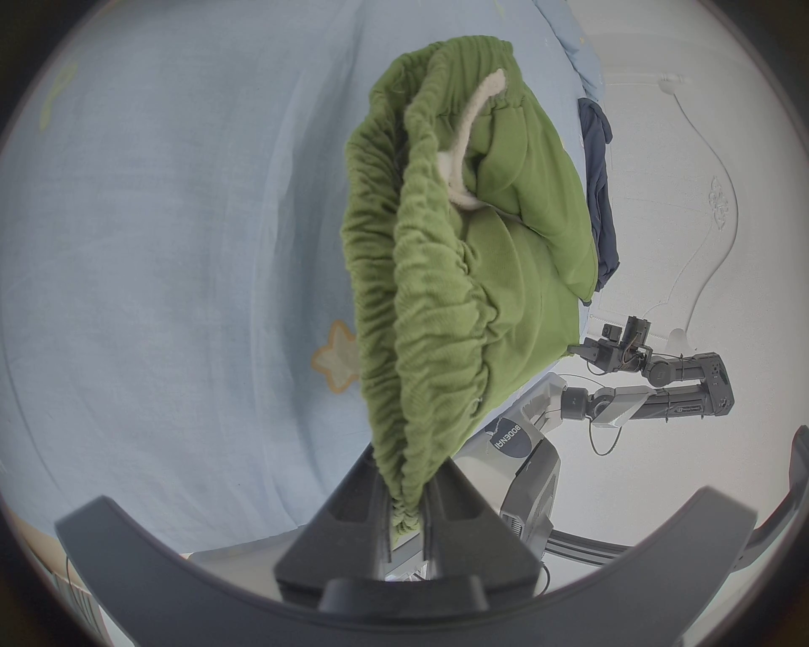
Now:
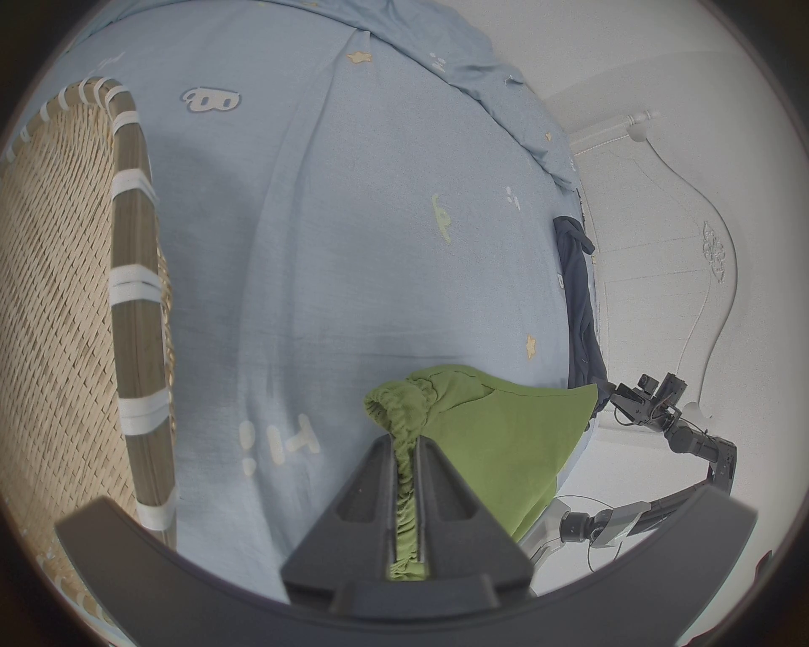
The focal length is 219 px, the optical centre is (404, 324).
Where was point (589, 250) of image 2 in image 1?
[607, 137]
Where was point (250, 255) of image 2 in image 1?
out of view
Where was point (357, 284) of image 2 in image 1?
out of view
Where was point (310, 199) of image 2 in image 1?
out of view
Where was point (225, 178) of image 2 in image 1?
out of view
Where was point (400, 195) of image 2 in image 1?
out of view
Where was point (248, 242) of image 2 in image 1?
out of view
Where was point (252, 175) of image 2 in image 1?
out of view
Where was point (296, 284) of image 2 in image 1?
out of view
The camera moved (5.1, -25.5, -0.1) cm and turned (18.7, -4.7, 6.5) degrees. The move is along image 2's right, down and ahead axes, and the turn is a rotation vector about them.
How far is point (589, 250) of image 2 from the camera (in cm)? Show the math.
Same point in image 1: (607, 137)
Lens distortion: too large to triangulate
Depth by eye ≈ 44.8 cm
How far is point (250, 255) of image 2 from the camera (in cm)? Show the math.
Same point in image 1: out of view, so can't triangulate
Depth by eye ≈ 10.8 cm
